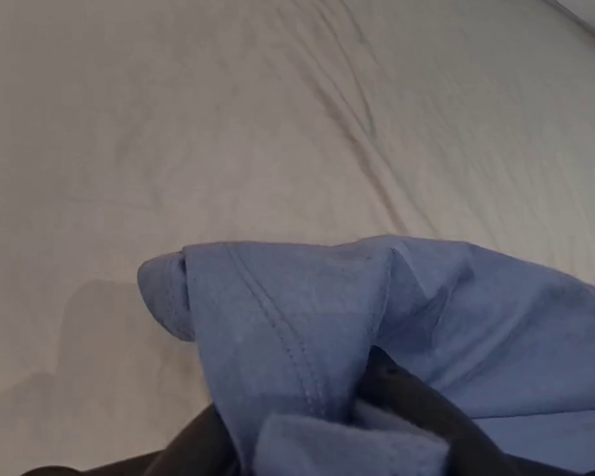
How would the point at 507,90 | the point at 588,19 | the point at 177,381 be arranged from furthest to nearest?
the point at 588,19 > the point at 507,90 > the point at 177,381

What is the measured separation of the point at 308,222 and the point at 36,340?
0.149 metres

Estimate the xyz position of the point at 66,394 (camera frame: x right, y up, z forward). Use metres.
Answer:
(-0.097, -0.068, 0.130)

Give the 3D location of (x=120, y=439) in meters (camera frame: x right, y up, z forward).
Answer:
(-0.073, -0.084, 0.130)

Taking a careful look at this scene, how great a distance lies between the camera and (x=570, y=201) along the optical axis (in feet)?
0.977

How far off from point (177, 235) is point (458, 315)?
0.440ft

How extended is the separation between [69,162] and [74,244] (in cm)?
5.0

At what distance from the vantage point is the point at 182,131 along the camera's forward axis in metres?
0.205

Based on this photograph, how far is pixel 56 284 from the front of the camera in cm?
14.9

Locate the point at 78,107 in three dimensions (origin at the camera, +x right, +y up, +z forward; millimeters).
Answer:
(-135, 74, 192)

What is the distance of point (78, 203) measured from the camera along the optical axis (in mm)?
168

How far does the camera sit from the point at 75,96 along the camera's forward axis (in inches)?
7.63

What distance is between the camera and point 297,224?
199 mm

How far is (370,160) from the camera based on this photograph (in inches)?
9.38

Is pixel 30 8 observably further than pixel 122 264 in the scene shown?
Yes

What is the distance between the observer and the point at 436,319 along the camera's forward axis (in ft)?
0.468

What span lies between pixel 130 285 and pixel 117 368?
0.125ft

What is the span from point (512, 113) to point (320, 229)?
0.288 meters

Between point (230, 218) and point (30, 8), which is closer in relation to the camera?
point (230, 218)

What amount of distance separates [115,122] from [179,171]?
5.3 centimetres

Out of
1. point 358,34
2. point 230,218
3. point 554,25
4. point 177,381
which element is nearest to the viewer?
point 177,381

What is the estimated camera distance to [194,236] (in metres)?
0.180
